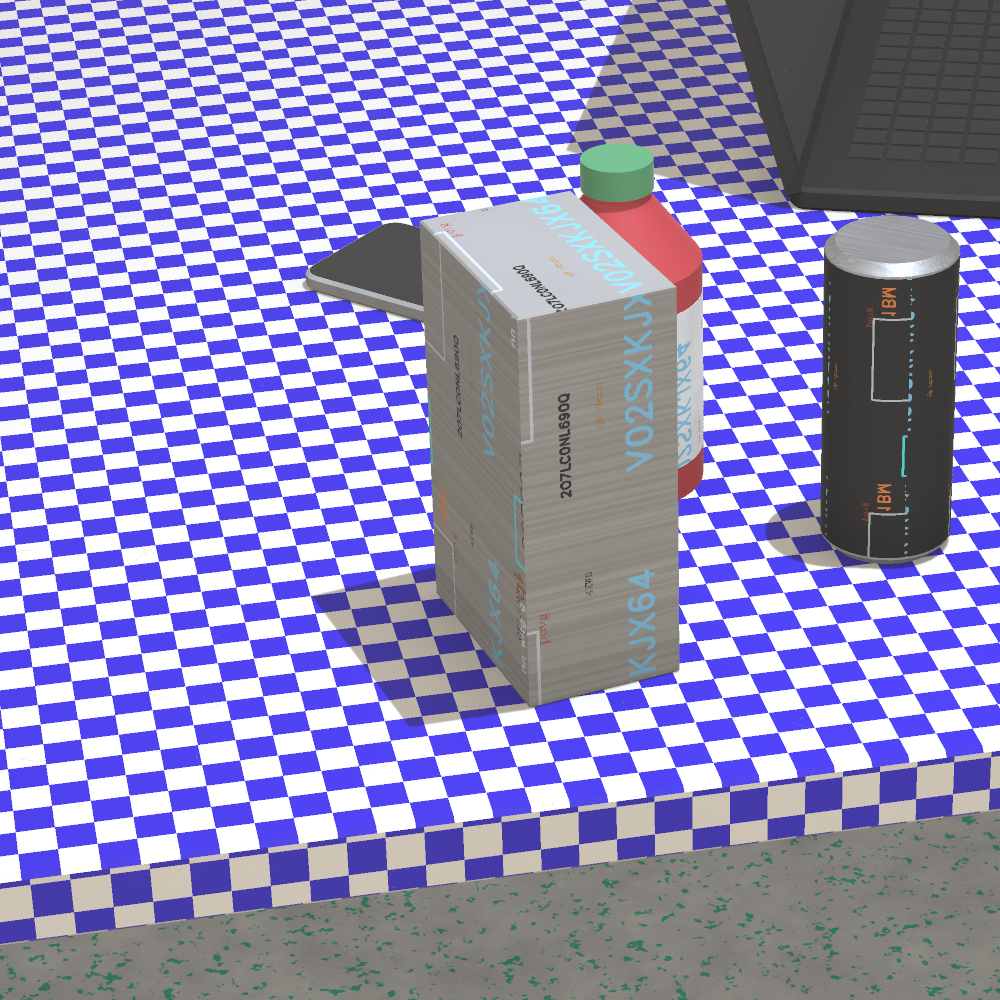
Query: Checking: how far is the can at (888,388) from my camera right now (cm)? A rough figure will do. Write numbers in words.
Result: one hundred thirty-eight centimetres
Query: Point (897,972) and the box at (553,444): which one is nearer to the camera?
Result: the box at (553,444)
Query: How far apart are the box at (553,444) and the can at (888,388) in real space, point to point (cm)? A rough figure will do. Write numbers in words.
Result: sixteen centimetres
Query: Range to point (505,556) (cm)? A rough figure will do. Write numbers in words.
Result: one hundred thirty-two centimetres
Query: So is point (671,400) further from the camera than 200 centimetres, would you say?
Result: no
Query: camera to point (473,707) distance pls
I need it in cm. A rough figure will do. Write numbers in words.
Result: one hundred thirty-four centimetres
